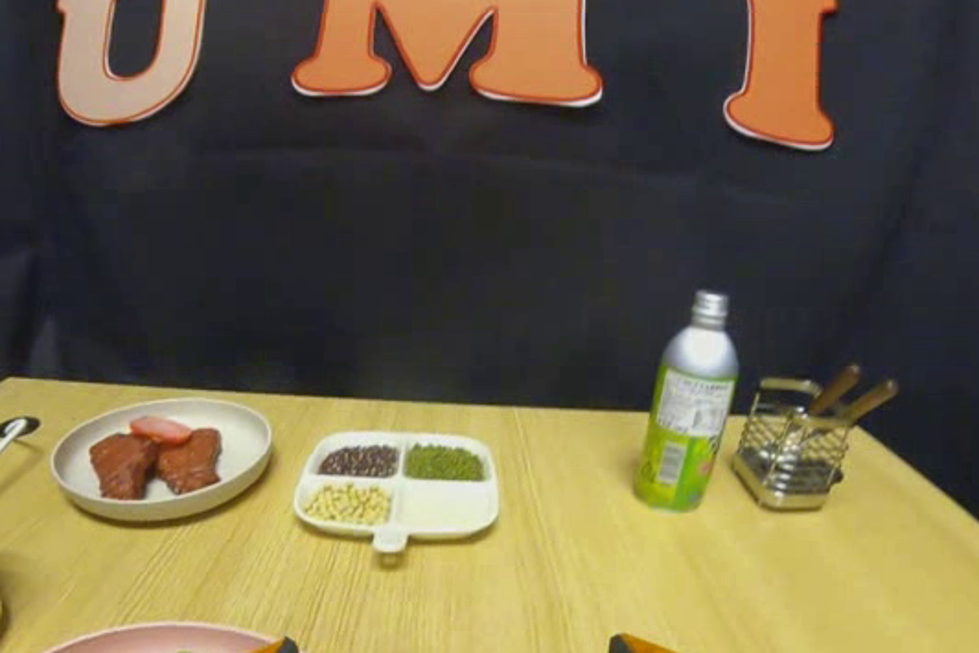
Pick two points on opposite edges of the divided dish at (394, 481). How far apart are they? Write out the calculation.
Actual size ≈ 17.0 cm
Opposite edges: (295, 492), (501, 492)
Size in pixels = 501 − 295 = 206 px
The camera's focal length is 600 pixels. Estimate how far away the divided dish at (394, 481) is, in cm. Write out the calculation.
Depth = focal length × actual size ÷ size in pixels = 600 × 17.0 ÷ 206 = 49.5 cm
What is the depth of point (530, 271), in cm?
71.9
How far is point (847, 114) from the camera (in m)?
0.579
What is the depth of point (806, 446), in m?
0.471
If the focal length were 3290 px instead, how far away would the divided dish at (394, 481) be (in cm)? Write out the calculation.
Depth = focal length × actual size ÷ size in pixels = 3290 × 17.0 ÷ 206 = 271.5 cm
